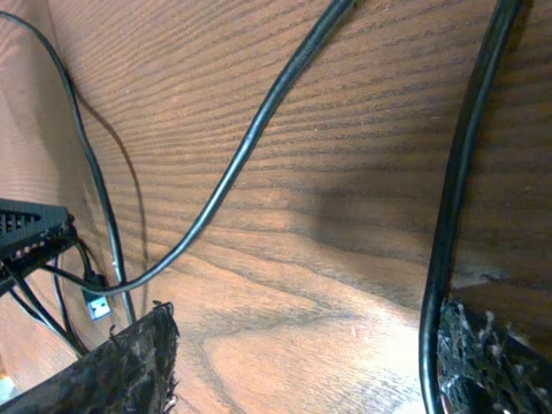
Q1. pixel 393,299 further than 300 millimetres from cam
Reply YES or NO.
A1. NO

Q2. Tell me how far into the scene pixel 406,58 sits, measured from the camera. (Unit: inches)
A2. 3.7 inches

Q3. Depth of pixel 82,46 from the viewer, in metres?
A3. 0.248 metres

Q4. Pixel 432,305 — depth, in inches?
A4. 3.7 inches

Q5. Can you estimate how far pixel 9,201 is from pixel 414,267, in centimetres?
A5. 24.5 centimetres

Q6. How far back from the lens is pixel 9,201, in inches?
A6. 9.4 inches

